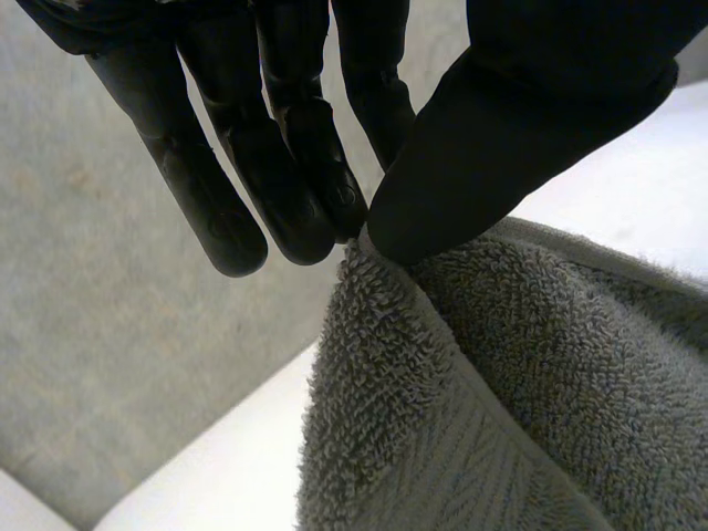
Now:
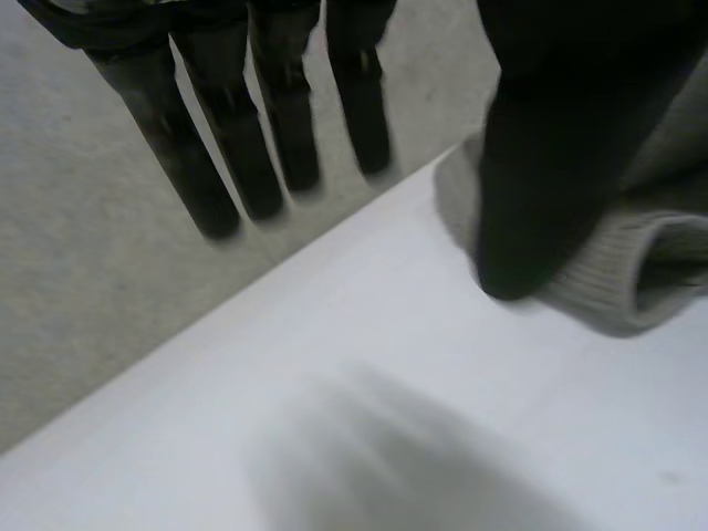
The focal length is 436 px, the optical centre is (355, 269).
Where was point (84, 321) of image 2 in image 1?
[211, 358]
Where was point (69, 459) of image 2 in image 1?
[226, 487]
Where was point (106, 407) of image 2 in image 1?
[241, 437]
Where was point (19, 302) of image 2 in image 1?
[161, 347]
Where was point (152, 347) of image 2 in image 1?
[266, 377]
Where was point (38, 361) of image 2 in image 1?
[178, 394]
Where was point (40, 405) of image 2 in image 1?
[182, 429]
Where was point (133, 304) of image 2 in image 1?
[249, 341]
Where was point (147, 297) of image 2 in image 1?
[260, 334]
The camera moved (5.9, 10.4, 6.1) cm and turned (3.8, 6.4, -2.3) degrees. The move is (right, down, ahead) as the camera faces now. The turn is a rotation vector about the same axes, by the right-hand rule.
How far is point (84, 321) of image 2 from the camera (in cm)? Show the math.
Same point in image 1: (211, 358)
Lens distortion: small
Corrected for the turn = (211, 358) rotated by (-3.8, -6.4, 2.3) degrees = (147, 386)
Parallax in y = 386 - 321 = 65 px
Pixels from centre = 386 - 269 = 117 px
Depth = (focal length * move down - pixels from centre * move ahead) / parallax = (436 * 10.4 - 117 * 6.1) / 65 = (4534.4 - 713.7) / 65 = 3820.7 / 65 = 58.8 cm
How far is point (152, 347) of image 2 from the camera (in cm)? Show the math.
Same point in image 1: (266, 377)
Lens distortion: small
Corrected for the turn = (266, 377) rotated by (-3.8, -6.4, 2.3) degrees = (206, 407)
Parallax in y = 407 - 347 = 60 px
Pixels from centre = 407 - 269 = 138 px
Depth = (focal length * move down - pixels from centre * move ahead) / parallax = (436 * 10.4 - 138 * 6.1) / 60 = (4534.4 - 841.8) / 60 = 3692.6 / 60 = 61.5 cm
